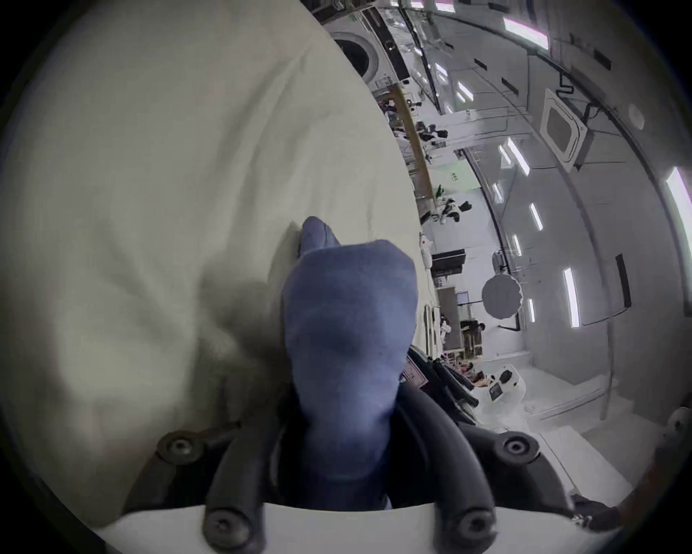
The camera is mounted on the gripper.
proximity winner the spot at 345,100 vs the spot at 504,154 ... the spot at 345,100
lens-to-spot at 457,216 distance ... 143.5 inches
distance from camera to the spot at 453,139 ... 202.4 inches
